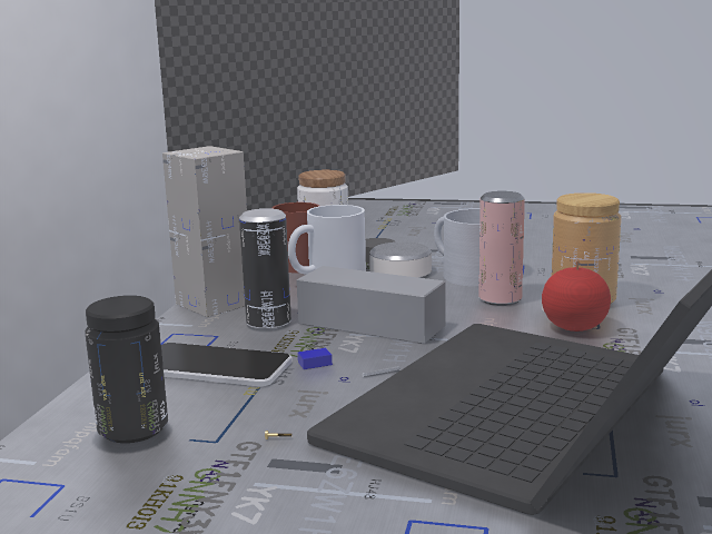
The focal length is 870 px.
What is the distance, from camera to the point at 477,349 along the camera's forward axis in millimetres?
904

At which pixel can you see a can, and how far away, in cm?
(501, 247), 104.5 cm

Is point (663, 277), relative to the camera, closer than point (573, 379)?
No

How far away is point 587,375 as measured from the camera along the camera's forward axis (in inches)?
32.85

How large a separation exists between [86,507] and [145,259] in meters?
1.06

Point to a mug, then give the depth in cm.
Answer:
(332, 238), 113.6 cm

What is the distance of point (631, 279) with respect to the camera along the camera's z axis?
1.16m

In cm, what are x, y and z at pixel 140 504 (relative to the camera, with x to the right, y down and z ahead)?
(-16.2, 17.9, 65.8)

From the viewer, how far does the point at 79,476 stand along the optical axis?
700 millimetres

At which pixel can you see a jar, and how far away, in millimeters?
[587, 235], 1019 millimeters

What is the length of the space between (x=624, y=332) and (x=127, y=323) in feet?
1.81

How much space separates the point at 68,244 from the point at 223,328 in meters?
0.51

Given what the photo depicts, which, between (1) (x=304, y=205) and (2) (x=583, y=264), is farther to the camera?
(1) (x=304, y=205)

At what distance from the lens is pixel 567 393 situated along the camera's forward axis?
79.8 cm

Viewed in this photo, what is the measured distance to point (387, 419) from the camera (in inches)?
29.75

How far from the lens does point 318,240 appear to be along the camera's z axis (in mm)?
1144

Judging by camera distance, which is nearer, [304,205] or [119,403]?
[119,403]

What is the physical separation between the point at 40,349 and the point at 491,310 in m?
0.71

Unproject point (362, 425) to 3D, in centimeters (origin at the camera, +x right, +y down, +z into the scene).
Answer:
(0.5, 13.5, 74.7)

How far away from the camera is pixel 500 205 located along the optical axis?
3.383 ft

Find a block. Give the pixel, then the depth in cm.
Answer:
(372, 303), 97.2 cm
